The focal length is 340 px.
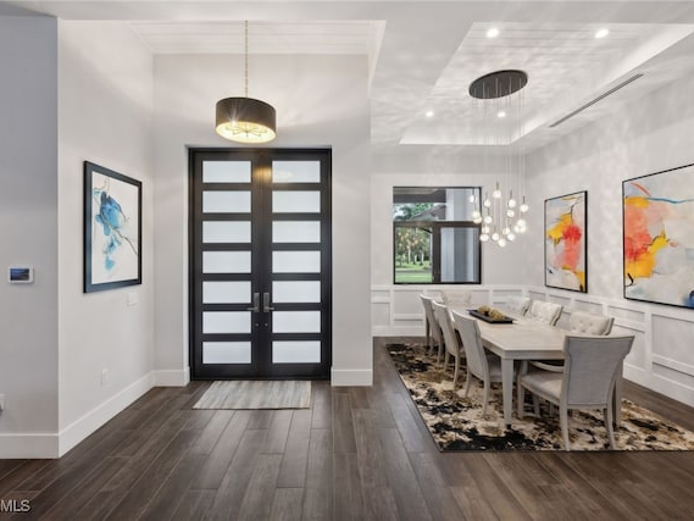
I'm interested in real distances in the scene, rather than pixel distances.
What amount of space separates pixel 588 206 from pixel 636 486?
3.80 meters

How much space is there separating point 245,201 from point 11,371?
2.53 m

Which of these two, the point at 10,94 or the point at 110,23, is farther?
the point at 110,23

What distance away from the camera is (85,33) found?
2757mm

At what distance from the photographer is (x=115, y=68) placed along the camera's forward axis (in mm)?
3145

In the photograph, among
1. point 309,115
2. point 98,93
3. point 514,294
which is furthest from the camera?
point 514,294

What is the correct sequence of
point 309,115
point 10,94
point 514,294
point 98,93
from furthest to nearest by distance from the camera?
point 514,294
point 309,115
point 98,93
point 10,94

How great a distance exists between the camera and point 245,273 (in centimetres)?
404

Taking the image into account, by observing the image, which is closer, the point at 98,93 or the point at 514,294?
the point at 98,93

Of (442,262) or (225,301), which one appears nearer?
(225,301)

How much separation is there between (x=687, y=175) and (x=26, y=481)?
6083 millimetres

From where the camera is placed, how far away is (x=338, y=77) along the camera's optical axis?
3911 mm

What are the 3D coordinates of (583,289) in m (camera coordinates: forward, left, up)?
(5.01, -3.36, -0.42)

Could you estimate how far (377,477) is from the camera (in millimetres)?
2286

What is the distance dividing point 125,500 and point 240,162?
10.8 ft

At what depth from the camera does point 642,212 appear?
4022mm

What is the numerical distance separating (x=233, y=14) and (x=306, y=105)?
148cm

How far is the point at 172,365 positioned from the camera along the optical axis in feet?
12.7

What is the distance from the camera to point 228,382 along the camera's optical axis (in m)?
3.98

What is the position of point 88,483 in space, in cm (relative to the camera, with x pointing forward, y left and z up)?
(217, 167, -144)

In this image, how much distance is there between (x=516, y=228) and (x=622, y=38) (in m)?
1.99

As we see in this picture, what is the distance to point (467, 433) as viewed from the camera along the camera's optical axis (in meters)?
2.86

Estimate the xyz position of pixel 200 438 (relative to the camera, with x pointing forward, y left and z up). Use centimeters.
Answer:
(276, 119, -144)
